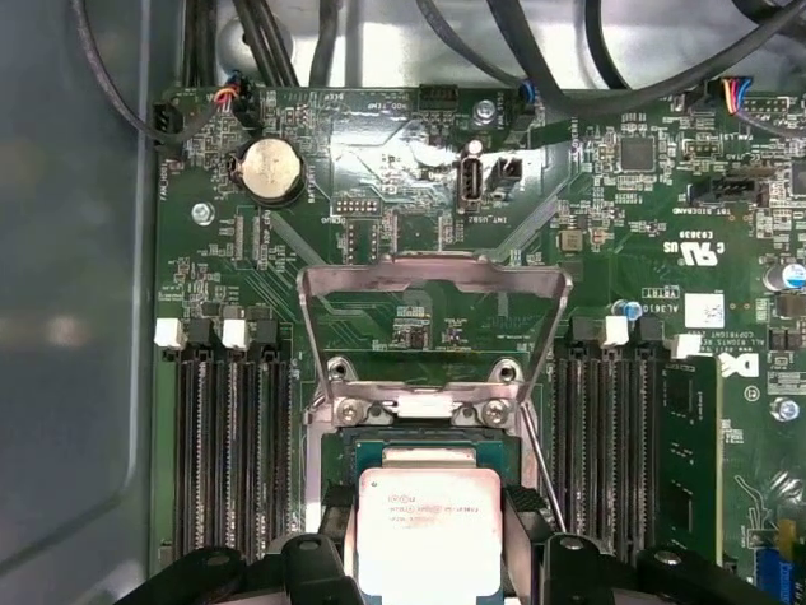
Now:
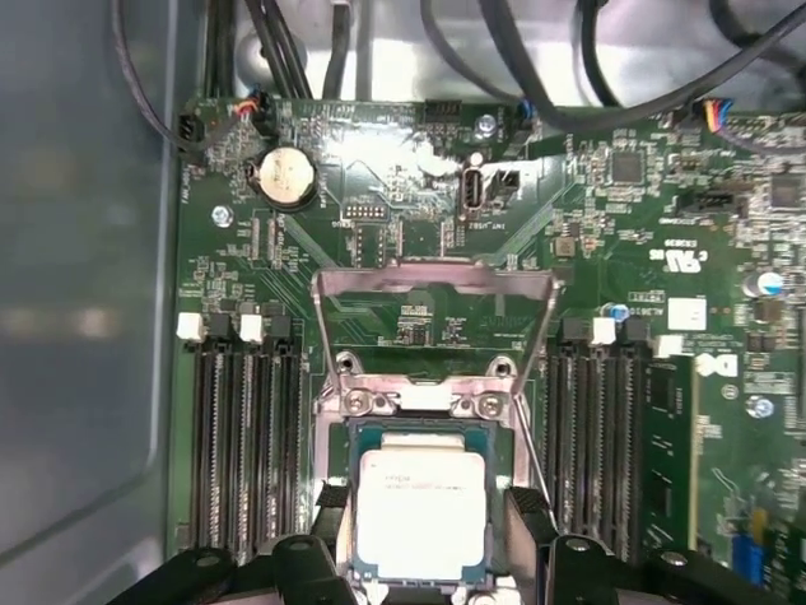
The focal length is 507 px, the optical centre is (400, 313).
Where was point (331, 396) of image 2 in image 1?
[323, 406]
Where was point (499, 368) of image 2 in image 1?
[503, 372]
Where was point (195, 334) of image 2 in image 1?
[173, 341]
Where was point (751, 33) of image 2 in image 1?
[771, 6]
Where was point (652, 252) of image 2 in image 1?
[666, 245]
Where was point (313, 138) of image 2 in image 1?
[300, 128]
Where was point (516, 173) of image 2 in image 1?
[518, 162]
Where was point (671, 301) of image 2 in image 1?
[687, 297]
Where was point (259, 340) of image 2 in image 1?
[243, 347]
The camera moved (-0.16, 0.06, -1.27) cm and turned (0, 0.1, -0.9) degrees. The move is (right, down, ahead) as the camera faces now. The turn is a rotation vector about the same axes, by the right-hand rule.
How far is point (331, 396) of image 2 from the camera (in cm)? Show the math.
Match in image 1: (323, 406)
Lens distortion: small
Corrected for the turn = (323, 406) rotated by (0, -0.1, 0.9) degrees = (321, 405)
Shift in x = 321 − 331 = -10 px
Pixels from centre = 321 − 400 = -79 px
Depth = (focal length × move right − pixels from centre × move ahead) ÷ shift = (507 × (-0.16) − (-79) × (-1.27)) ÷ (-10) = (-81.12 − 100.33) ÷ (-10) = -181.45 ÷ (-10) = 18.1 cm
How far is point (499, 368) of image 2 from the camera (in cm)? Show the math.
Match in image 1: (503, 372)
Lens distortion: small
Corrected for the turn = (503, 372) rotated by (0, -0.1, 0.9) degrees = (501, 374)
Shift in y = 374 − 368 = 6 px, too small to triangulate
Depth by eye ≈ 18.0 cm
